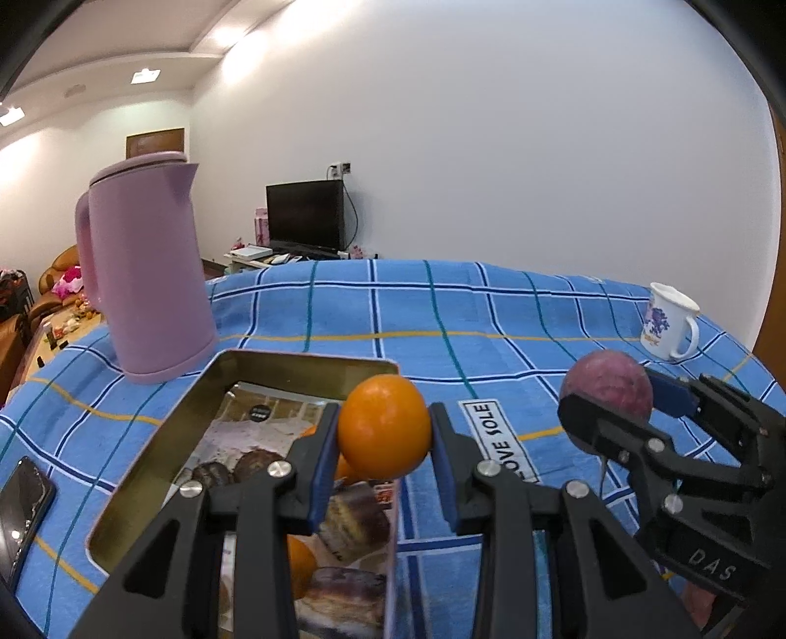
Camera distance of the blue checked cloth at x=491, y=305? approx. 38.4 centimetres
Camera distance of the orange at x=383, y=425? approx. 9.5 centimetres
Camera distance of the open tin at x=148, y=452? approx. 12.8 centimetres
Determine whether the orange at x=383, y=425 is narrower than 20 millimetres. no
